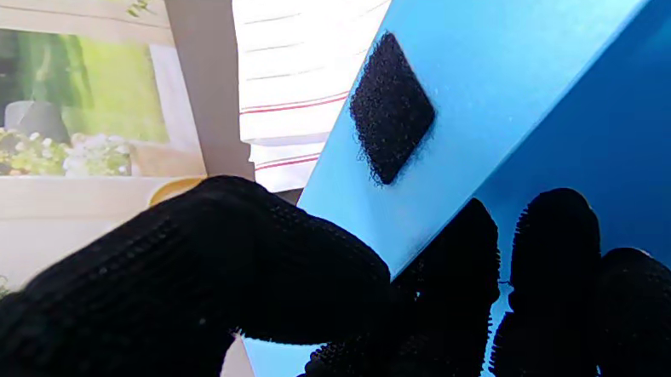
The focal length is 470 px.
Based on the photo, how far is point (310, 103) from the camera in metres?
0.252

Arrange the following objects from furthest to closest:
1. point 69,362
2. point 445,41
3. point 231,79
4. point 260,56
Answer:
1. point 231,79
2. point 260,56
3. point 445,41
4. point 69,362

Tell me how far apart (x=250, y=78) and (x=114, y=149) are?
32.7cm

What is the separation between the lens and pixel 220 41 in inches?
17.49

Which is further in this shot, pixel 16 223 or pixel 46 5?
pixel 46 5

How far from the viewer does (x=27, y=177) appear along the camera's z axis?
46.7cm

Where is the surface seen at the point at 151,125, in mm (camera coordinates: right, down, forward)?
(-214, -74, 571)

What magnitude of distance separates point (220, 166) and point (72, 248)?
0.152 metres

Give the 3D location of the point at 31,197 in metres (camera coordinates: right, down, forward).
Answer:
(-0.280, 0.008, 0.458)

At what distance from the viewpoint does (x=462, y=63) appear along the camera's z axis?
80mm

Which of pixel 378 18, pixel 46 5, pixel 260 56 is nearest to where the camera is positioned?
pixel 378 18

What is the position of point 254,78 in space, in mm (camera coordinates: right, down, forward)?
(-44, -61, 265)

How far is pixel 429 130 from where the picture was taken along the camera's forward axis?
0.090 meters

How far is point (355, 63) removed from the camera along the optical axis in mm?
224

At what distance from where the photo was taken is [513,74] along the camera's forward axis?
71 mm

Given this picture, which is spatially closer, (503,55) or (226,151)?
(503,55)

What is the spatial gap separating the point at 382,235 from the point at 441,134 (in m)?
0.030

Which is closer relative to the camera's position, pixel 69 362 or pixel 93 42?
pixel 69 362

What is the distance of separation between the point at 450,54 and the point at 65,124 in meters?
0.532

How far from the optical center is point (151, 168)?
0.538 m

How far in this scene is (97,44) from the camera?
60.7cm

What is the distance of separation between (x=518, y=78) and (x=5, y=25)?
0.651 metres

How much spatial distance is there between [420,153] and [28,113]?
53.0 centimetres
